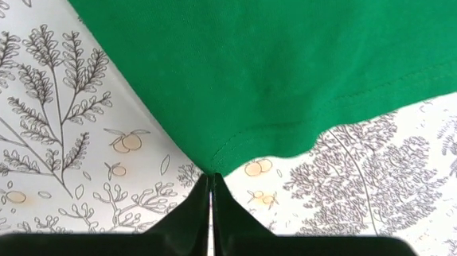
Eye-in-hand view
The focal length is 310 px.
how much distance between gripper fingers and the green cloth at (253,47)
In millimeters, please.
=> It measures 63 mm.
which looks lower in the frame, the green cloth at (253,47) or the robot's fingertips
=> The robot's fingertips are lower in the frame.
